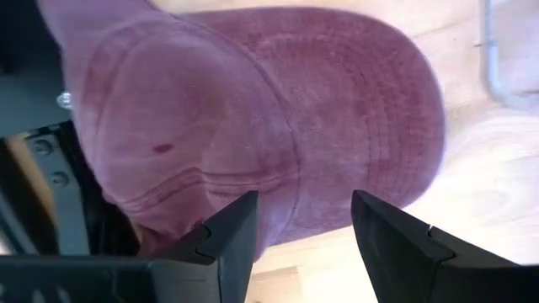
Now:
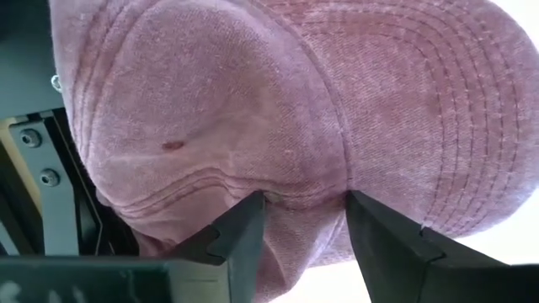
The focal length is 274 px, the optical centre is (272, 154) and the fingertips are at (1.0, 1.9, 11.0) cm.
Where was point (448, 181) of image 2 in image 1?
[375, 166]
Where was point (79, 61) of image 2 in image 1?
[85, 88]
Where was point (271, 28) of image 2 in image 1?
[232, 55]
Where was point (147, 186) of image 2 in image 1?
[144, 184]
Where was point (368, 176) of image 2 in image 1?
[315, 166]
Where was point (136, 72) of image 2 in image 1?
[129, 95]
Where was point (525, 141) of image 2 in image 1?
[426, 132]
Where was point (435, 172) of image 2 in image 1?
[366, 160]
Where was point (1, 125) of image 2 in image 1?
[15, 139]
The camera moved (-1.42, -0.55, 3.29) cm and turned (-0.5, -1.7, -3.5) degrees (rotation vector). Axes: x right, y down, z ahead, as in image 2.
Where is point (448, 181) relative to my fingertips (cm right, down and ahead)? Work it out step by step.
Match in image 1: (375, 166)
Lens distortion: small
With the camera's turn undone = (375, 166) rotated by (0.5, 1.7, 3.5) degrees = (383, 170)
Shift in x = 383 - 448 = -65 px
Pixels from centre = 383 - 272 = 111 px
Depth = (focal length · move right - pixels from centre · move ahead) / shift = (274 · (-1.42) - 111 · 3.29) / (-65) = (-389.08 - 365.19) / (-65) = -754.27 / (-65) = 11.6 cm
Right of the camera ≈ 7.6 cm
Down from the camera ≈ 1.2 cm
From the fingertips = (right, down, depth) - fingertips = (7.6, 1.2, 11.6) - (1.0, 1.9, 11.0) = (6.6, -0.7, 0.6) cm
Would closing now pinch that exact spot? no
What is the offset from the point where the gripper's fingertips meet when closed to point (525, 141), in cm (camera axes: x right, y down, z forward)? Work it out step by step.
Match in image 1: (426, 132)
Lens distortion: small
With the camera's turn undone = (426, 132) rotated by (0.5, 1.7, 3.5) degrees = (438, 139)
Shift in x = 438 - 525 = -87 px
Pixels from centre = 438 - 272 = 166 px
Depth = (focal length · move right - pixels from centre · move ahead) / shift = (274 · (-1.42) - 166 · 3.29) / (-87) = (-389.08 - 546.14) / (-87) = -935.22 / (-87) = 10.7 cm
Right of the camera ≈ 10.1 cm
Down from the camera ≈ -0.5 cm
From the fingertips = (right, down, depth) - fingertips = (10.1, -0.5, 10.7) - (1.0, 1.9, 11.0) = (9.1, -2.4, -0.3) cm
Would closing now pinch that exact spot? no
